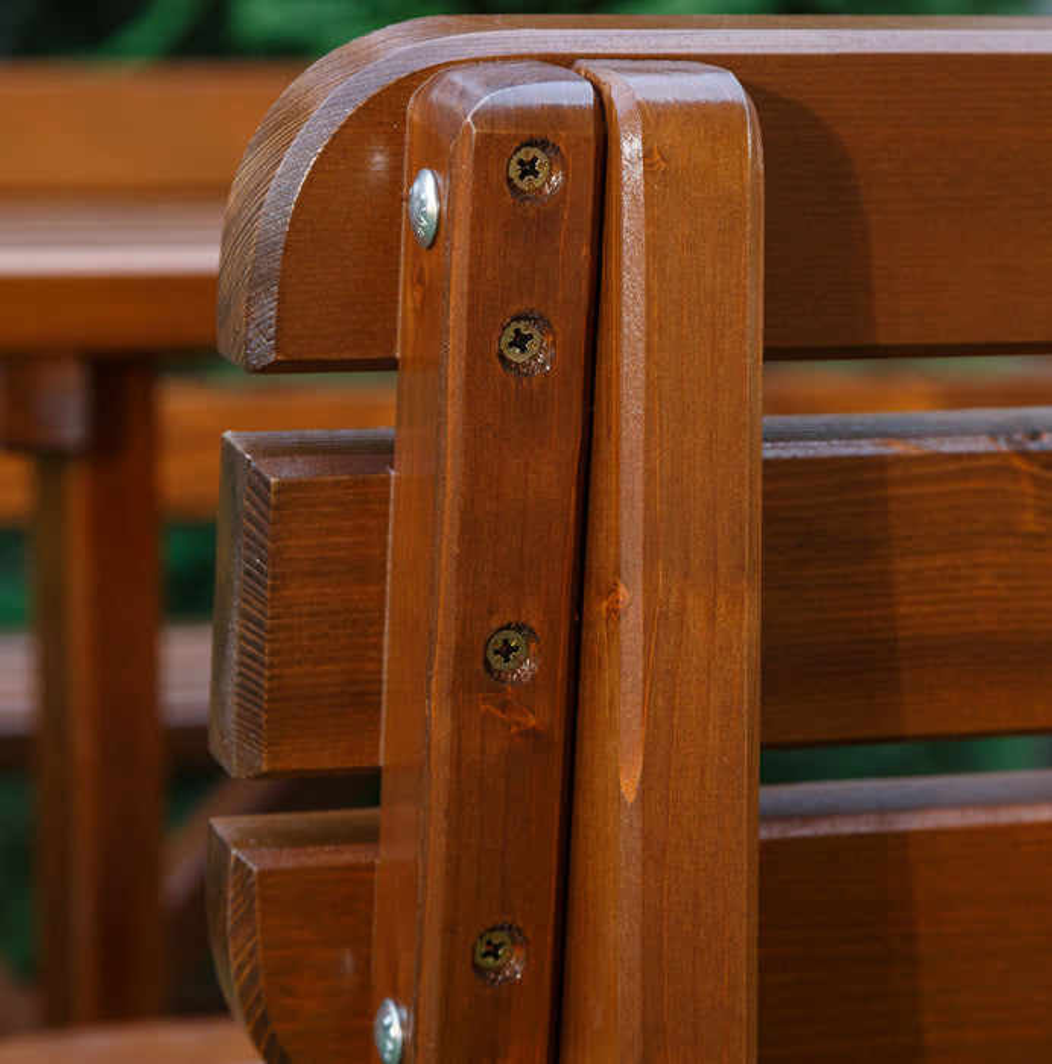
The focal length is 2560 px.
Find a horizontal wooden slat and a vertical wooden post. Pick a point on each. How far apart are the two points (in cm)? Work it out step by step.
Horizontal wooden slat: pixel (300, 601), depth ≈ 70.2 cm
Vertical wooden post: pixel (668, 585), depth ≈ 65.8 cm
Gap across the image ≈ 9.8 cm
Depth gap = 70.2 - 65.8 = 4.4 cm
Distance = √(gap across the image² + depth gap²) = √(9.8² + 4.4²) = 10.7 cm
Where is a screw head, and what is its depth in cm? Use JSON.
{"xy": [423, 207], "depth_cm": 66.8}
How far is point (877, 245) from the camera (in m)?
0.700
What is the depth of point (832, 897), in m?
0.769
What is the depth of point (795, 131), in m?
0.691
